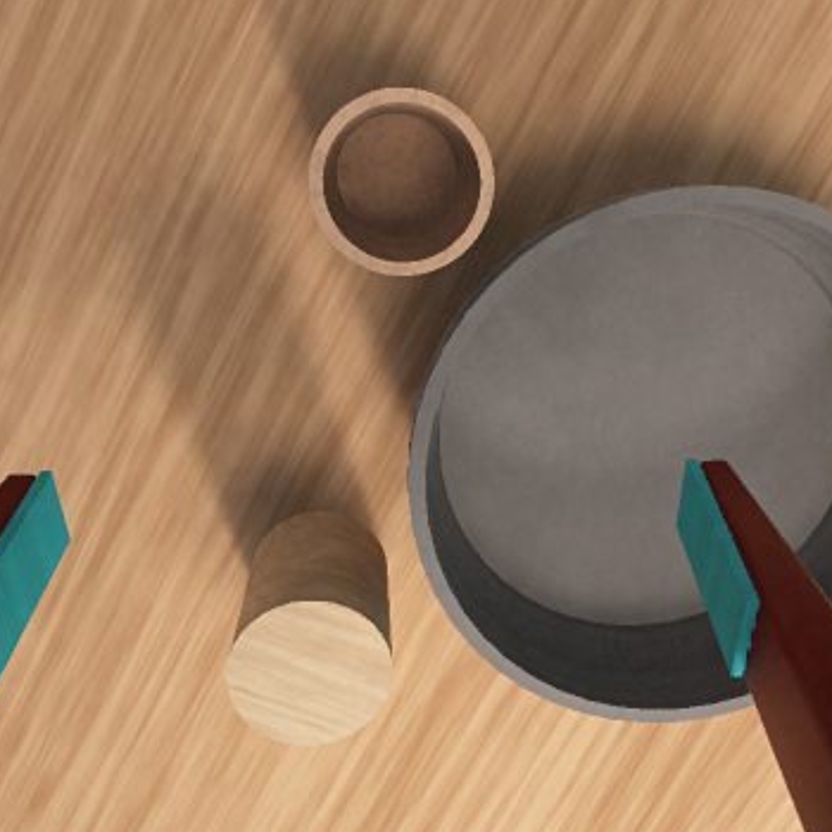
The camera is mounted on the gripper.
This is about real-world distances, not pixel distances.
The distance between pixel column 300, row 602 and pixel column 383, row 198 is 0.084m.
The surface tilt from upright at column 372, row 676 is 90°.
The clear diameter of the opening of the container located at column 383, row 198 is 0.028m.
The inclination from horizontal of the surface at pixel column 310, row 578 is 90°.
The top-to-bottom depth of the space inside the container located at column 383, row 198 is 0.029m.
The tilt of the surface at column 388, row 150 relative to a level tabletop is 0°.
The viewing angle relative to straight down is 18°.
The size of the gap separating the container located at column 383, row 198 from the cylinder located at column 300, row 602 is 0.063m.
